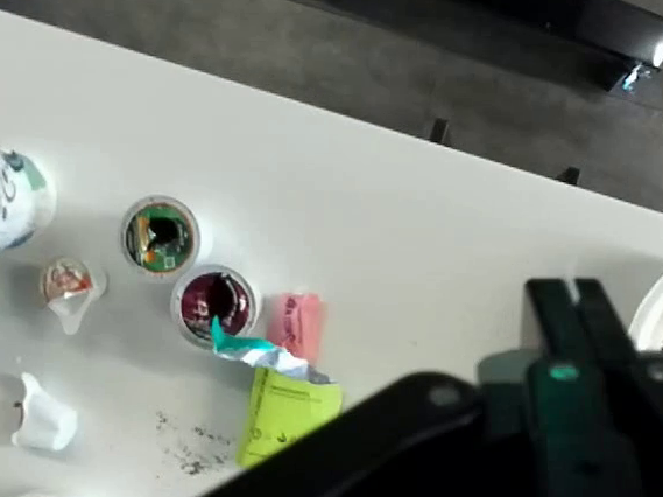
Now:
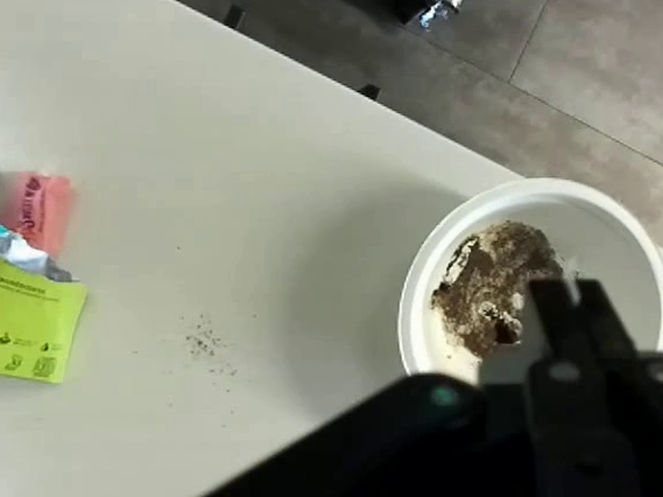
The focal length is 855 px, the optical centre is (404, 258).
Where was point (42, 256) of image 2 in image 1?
[304, 363]
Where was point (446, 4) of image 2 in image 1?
[647, 64]
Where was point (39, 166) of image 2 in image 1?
[293, 287]
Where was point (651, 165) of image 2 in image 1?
out of view
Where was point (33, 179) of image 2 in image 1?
[290, 299]
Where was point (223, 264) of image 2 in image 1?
[455, 352]
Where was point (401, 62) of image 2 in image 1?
[610, 128]
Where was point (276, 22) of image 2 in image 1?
[484, 113]
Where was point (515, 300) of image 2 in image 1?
out of view
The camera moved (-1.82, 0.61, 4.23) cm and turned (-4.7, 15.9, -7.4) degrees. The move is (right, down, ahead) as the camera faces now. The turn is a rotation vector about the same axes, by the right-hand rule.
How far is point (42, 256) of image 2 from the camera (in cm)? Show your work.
In image 1: (304, 363)
Lens distortion: small
Corrected for the turn = (304, 363) rotated by (4.7, -15.9, 7.4) degrees = (41, 267)
Disparity in y = 267 - 256 = 11 px
Pixels from centre = 267 - 258 = 9 px
Depth = (focal length * move down - pixels from centre * move ahead) / disparity = (855 * 0.61 - 9 * 4.23) / 11 = (521.55 - 38.07) / 11 = 483.48 / 11 = 44.0 cm
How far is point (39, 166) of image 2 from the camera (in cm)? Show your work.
In image 1: (293, 287)
Lens distortion: small
Corrected for the turn = (293, 287) rotated by (4.7, -15.9, 7.4) degrees = (38, 184)
Disparity in y = 184 - 166 = 18 px
Pixels from centre = 184 - 258 = -74 px
Depth = (focal length * move down - pixels from centre * move ahead) / disparity = (855 * 0.61 - (-74) * 4.23) / 18 = (521.55 - (-313.02)) / 18 = 834.57 / 18 = 46.4 cm
